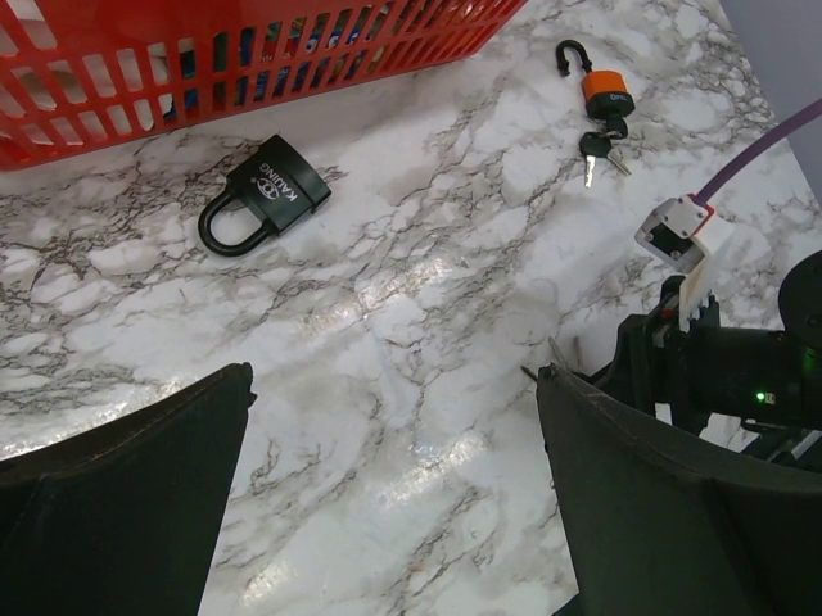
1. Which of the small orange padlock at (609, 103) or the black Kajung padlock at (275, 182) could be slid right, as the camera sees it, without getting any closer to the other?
the small orange padlock
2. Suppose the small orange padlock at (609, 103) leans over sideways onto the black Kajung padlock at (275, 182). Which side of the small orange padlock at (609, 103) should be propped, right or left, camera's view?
left
